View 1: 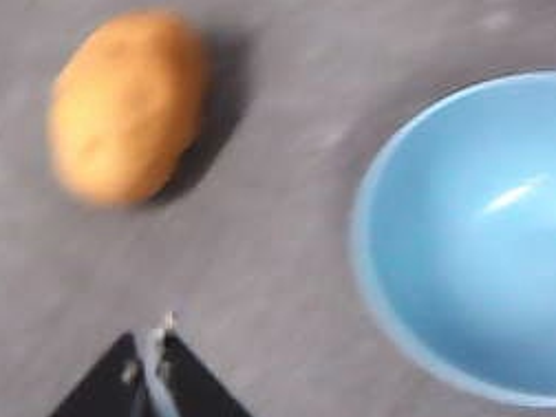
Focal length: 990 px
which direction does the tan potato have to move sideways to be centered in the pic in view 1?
right
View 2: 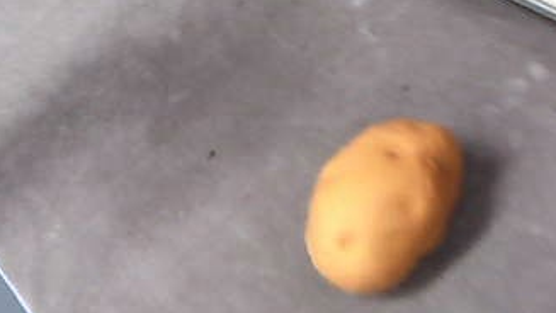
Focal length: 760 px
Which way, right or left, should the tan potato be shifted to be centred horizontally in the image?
left
